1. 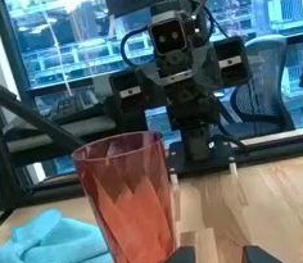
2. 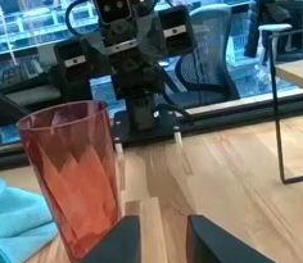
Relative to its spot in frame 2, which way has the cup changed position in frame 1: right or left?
Right.

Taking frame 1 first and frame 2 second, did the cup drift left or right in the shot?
Left.

